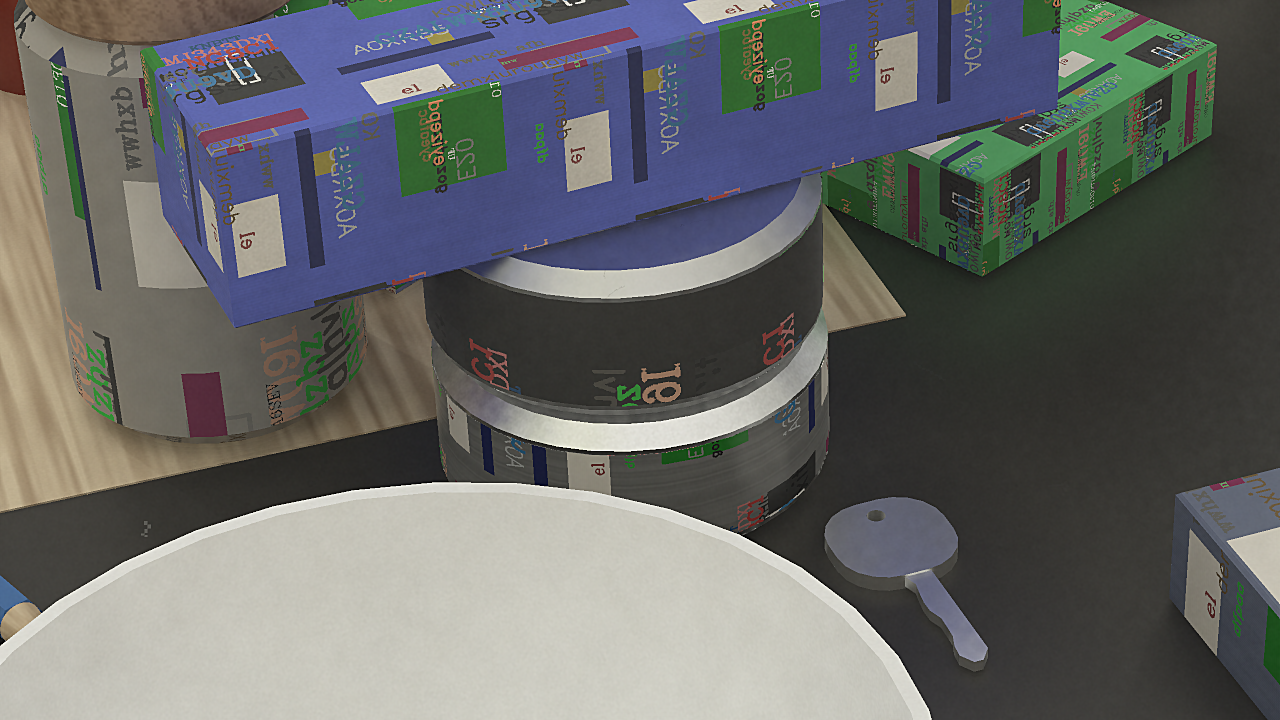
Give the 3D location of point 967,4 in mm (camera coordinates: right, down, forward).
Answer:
(67, -73, 679)

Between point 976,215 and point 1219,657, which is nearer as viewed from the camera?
point 1219,657

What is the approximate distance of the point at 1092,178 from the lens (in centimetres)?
79.7

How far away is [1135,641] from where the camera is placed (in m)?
0.666

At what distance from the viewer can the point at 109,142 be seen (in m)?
0.689

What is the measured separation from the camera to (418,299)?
30.80 inches

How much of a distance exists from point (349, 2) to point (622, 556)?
0.467 ft

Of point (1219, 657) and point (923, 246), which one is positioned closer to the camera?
point (1219, 657)

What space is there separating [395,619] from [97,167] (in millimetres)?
140

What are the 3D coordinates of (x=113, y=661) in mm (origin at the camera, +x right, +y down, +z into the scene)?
(-93, 53, 587)

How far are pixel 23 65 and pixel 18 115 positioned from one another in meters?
0.168

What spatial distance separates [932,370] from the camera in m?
0.750

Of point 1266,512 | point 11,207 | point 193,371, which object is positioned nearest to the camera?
point 1266,512

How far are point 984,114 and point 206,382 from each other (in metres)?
0.178

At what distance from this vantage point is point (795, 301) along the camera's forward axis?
681 mm

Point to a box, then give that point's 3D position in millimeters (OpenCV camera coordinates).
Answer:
[544, 122], at (-19, -47, 651)

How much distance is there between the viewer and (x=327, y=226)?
0.642 m

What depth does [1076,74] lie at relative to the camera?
0.804 metres
